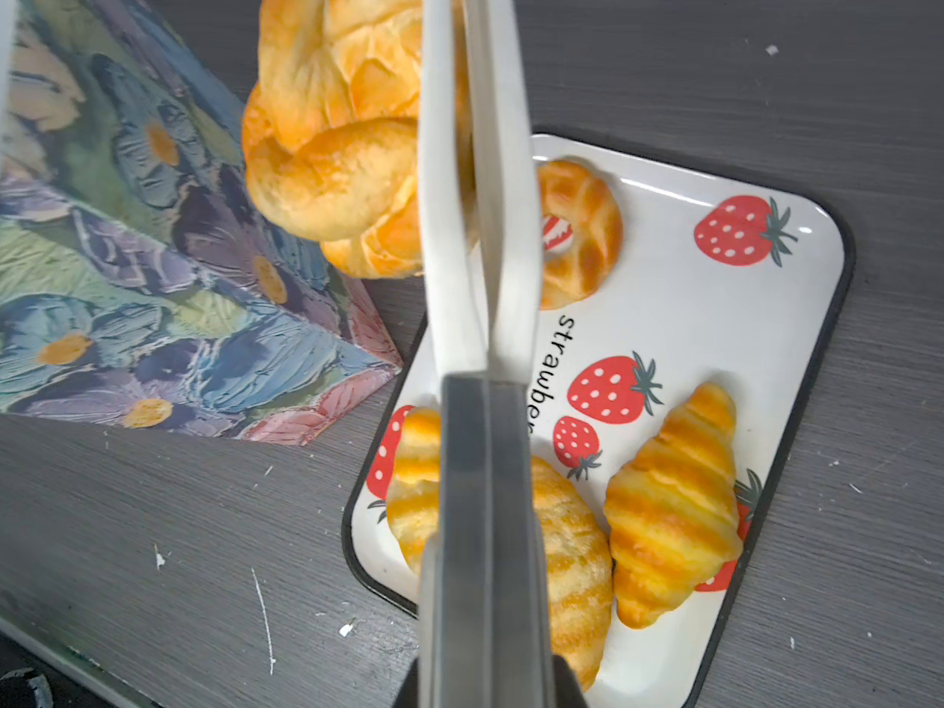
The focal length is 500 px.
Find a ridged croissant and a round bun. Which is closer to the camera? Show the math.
Ridged croissant: at (673, 513), depth ~ 29.2 cm
Round bun: at (578, 199), depth ~ 36.2 cm
Depths: 29.2 < 36.2
Answer: ridged croissant
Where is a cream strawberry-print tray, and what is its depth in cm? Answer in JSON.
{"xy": [723, 289], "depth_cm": 34.9}
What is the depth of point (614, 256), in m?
0.36
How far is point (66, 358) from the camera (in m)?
0.22
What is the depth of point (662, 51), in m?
0.39
